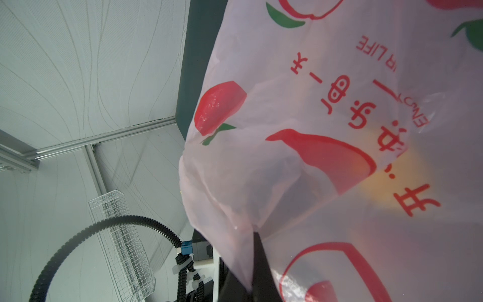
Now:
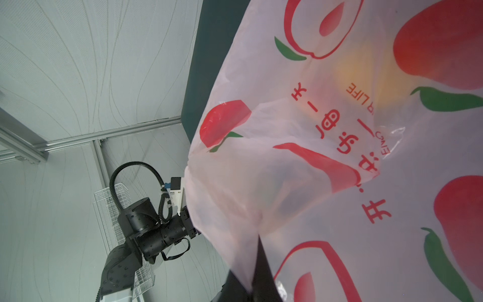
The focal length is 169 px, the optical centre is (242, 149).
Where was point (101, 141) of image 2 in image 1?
[94, 146]
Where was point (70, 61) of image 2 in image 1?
[52, 68]
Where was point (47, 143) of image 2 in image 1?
[37, 151]
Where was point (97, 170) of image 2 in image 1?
[91, 176]
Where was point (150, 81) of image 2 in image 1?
[140, 83]
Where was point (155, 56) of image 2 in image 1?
[144, 57]
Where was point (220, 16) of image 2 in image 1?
[209, 15]
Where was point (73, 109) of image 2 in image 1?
[61, 116]
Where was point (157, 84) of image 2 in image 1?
[148, 85]
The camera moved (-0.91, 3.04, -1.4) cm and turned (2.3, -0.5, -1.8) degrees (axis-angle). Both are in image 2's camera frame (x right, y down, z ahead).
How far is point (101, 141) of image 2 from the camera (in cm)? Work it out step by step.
Match in image 1: (94, 146)
Lens distortion: small
With the camera's turn undone = (94, 146) rotated by (-2.3, 0.5, 1.8) degrees = (97, 148)
Parallax in y = 148 - 141 = 7 px, too small to triangulate
Depth by eye: about 78.8 cm
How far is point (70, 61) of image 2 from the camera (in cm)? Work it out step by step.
Match in image 1: (52, 68)
Lens distortion: small, but non-square pixels can throw off triangulation
Depth by eye: about 45.7 cm
